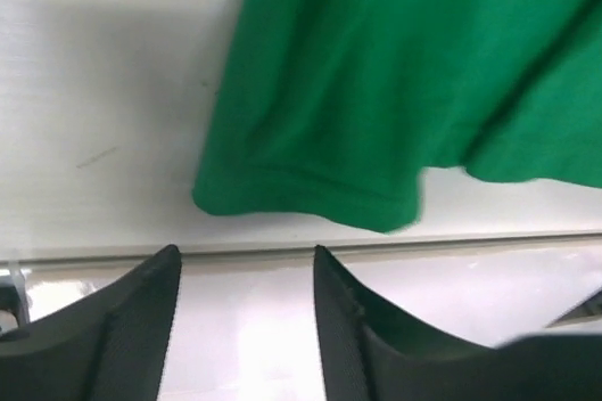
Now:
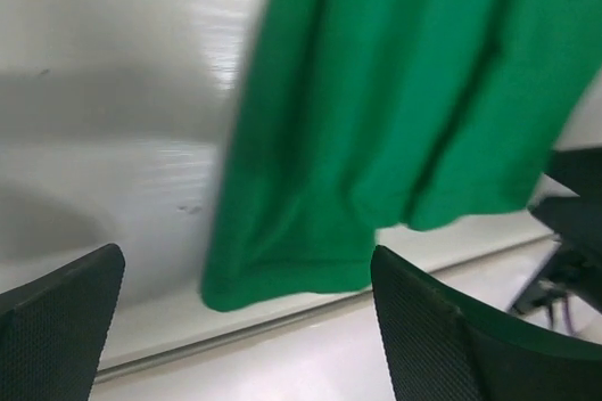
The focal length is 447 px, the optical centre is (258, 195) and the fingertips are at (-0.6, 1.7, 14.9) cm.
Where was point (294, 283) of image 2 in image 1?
[307, 202]
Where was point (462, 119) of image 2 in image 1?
[576, 37]
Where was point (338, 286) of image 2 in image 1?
[366, 223]
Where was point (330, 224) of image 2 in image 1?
[366, 143]
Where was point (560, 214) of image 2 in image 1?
out of view
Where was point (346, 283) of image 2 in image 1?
[376, 221]
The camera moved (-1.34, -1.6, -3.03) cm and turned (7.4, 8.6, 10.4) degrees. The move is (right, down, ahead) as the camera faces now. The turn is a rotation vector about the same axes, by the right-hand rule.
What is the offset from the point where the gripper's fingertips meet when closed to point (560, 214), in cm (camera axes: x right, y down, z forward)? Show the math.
Match in image 1: out of view, so can't triangulate
Estimated depth ≈ 22.9 cm
Right of the camera ≈ 15.8 cm
Down from the camera ≈ 1.0 cm
Offset = (right, down, depth) − fingertips = (15.8, 1.0, 22.9) − (-0.6, 1.7, 14.9) = (16.4, -0.7, 8.0) cm
Between the fingers? no
